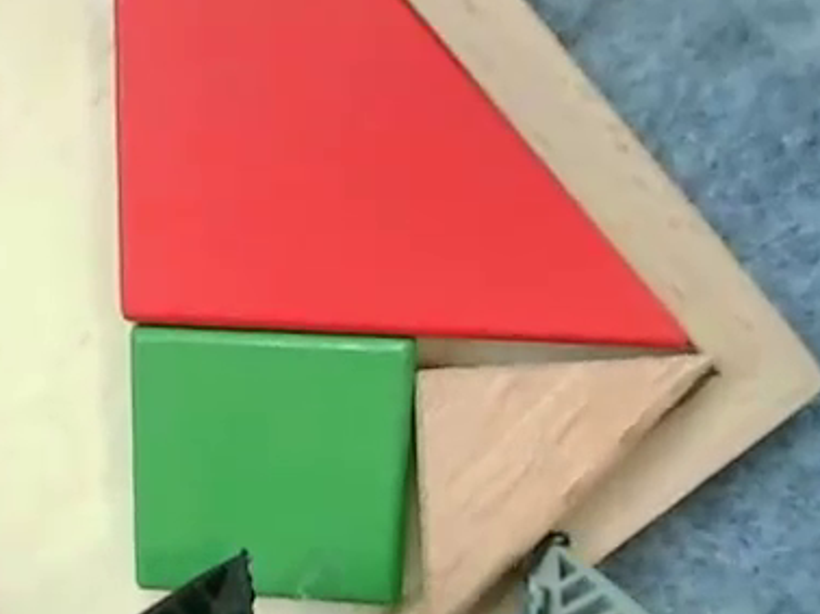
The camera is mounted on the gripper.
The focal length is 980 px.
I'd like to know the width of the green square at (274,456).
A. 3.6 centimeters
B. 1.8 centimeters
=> A. 3.6 centimeters
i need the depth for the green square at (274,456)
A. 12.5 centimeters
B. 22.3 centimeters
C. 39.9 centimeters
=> A. 12.5 centimeters
